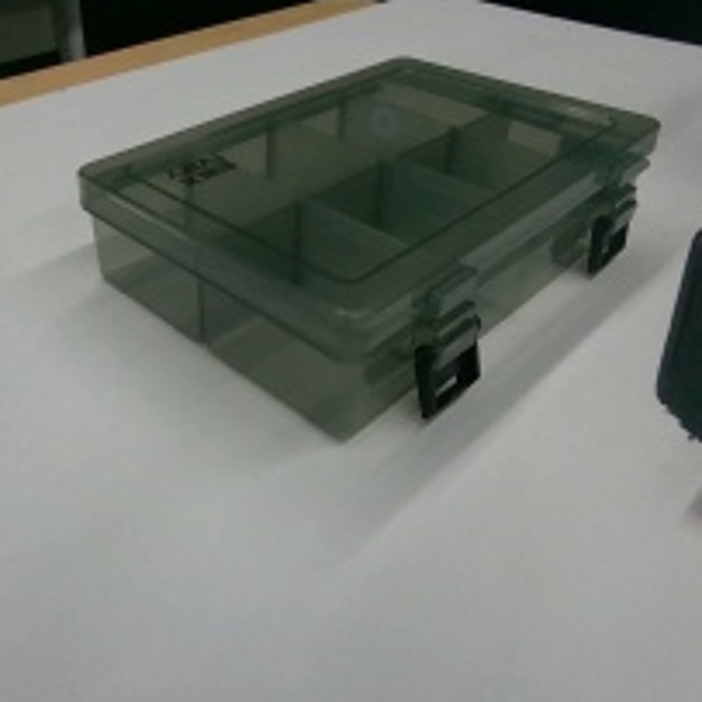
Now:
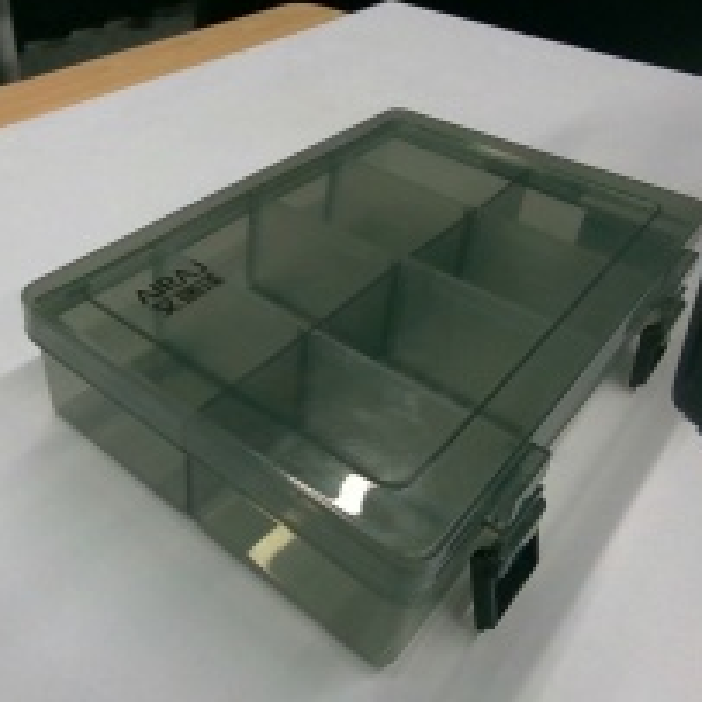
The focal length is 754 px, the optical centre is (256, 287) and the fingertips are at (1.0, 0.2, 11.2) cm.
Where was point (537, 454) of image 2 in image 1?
[465, 272]
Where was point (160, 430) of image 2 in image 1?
[178, 260]
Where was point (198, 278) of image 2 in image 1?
[216, 164]
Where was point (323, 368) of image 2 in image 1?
[313, 223]
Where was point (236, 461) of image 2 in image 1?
[234, 271]
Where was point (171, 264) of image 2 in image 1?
[197, 156]
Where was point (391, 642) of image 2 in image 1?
[348, 413]
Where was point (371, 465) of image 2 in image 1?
[334, 271]
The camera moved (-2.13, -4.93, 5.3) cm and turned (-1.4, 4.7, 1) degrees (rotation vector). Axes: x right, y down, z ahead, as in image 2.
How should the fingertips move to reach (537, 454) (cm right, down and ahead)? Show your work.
In image 1: (465, 272)
Lens distortion: small
With the camera's turn undone = (465, 272) rotated by (1.4, -4.7, -1) degrees = (399, 251)
Parallax in y = 251 - 454 = -203 px
Pixels from centre = 251 - 287 = -36 px
Depth = (focal length · move down - pixels from centre · move ahead) / parallax = (754 · (-4.93) - (-36) · 5.3) / (-203) = (-3717.22 - (-190.8)) / (-203) = -3526.42 / (-203) = 17.4 cm
Right of the camera = (x - centre x) · depth / focal length = (537 - 256) · 17.4 / 754 = 6.5 cm
Down from the camera = (y - centre y) · depth / focal length = (454 - 287) · 17.4 / 754 = 3.9 cm
From the fingertips = (right, down, depth) - fingertips = (6.5, 3.9, 17.4) - (1.0, 0.2, 11.2) = (5.5, 3.7, 6.2) cm
Would the fingertips close on that exact spot? no
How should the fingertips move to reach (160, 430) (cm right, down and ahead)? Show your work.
In image 1: (178, 260)
Lens distortion: small
With the camera's turn undone = (178, 260) rotated by (1.4, -4.7, -1) degrees = (114, 243)
Parallax in y = 243 - 430 = -187 px
Pixels from centre = 243 - 287 = -44 px
Depth = (focal length · move down - pixels from centre · move ahead) / parallax = (754 · (-4.93) - (-44) · 5.3) / (-187) = (-3717.22 - (-233.2)) / (-187) = -3484.02 / (-187) = 18.6 cm
Right of the camera = (x - centre x) · depth / focal length = (160 - 256) · 18.6 / 754 = -2.4 cm
Down from the camera = (y - centre y) · depth / focal length = (430 - 287) · 18.6 / 754 = 3.5 cm
From the fingertips = (right, down, depth) - fingertips = (-2.4, 3.5, 18.6) - (1.0, 0.2, 11.2) = (-3.4, 3.3, 7.4) cm
Would the fingertips close on that exact spot? no
